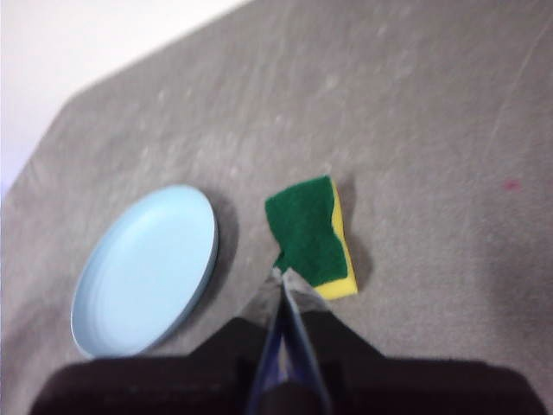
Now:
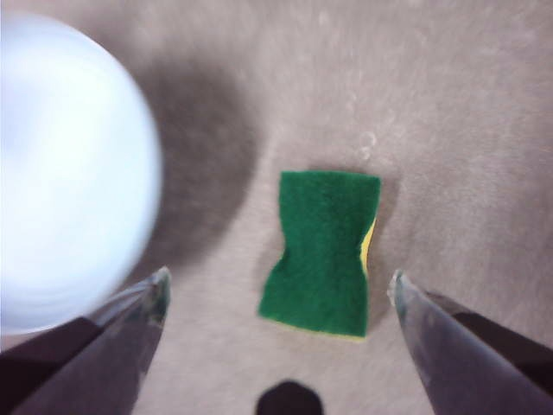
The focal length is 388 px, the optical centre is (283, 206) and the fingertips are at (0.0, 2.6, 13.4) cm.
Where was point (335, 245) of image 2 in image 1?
[310, 225]
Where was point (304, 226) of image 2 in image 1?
[285, 223]
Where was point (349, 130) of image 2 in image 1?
[311, 169]
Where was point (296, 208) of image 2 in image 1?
[278, 215]
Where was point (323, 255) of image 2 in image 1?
[303, 234]
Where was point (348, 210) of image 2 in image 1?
[313, 202]
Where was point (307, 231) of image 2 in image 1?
[288, 225]
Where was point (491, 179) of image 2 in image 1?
[413, 154]
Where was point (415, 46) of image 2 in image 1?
[339, 107]
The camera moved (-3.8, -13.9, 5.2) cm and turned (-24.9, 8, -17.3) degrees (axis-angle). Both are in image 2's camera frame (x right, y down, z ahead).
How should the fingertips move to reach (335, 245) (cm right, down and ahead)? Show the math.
Match in image 1: (310, 225)
Lens distortion: small
Without the rotation = (310, 225) rotated by (24.9, -8, 17.3) degrees = (275, 50)
Shift in y = 50 - 245 = -195 px
Pixels from centre = 50 - 206 = -156 px
Depth = (focal length * move down - pixels from centre * move ahead) / shift = (388 * (-13.9) - (-156) * 5.2) / (-195) = (-5393.2 - (-811.2)) / (-195) = -4582 / (-195) = 23.5 cm
Right of the camera = (x - centre x) * depth / focal length = (335 - 283) * 23.5 / 388 = 3.1 cm
Down from the camera = (y - centre y) * depth / focal length = (245 - 206) * 23.5 / 388 = 2.4 cm
From the fingertips = (right, down, depth) - fingertips = (3.1, 2.4, 23.5) - (0.0, 2.6, 13.4) = (3.1, -0.2, 10.1) cm
Would the fingertips close on that exact spot? no
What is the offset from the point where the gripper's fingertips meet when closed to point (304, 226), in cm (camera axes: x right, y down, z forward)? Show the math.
Match in image 1: (285, 223)
Lens distortion: small
Without the rotation = (285, 223) rotated by (24.9, -8, 17.3) degrees = (250, 39)
Shift in y = 39 - 226 = -187 px
Pixels from centre = 39 - 206 = -167 px
Depth = (focal length * move down - pixels from centre * move ahead) / shift = (388 * (-13.9) - (-167) * 5.2) / (-187) = (-5393.2 - (-868.4)) / (-187) = -4524.8 / (-187) = 24.2 cm
Right of the camera = (x - centre x) * depth / focal length = (304 - 283) * 24.2 / 388 = 1.3 cm
Down from the camera = (y - centre y) * depth / focal length = (226 - 206) * 24.2 / 388 = 1.2 cm
From the fingertips = (right, down, depth) - fingertips = (1.3, 1.2, 24.2) - (0.0, 2.6, 13.4) = (1.3, -1.4, 10.8) cm
Would the fingertips close on that exact spot? no
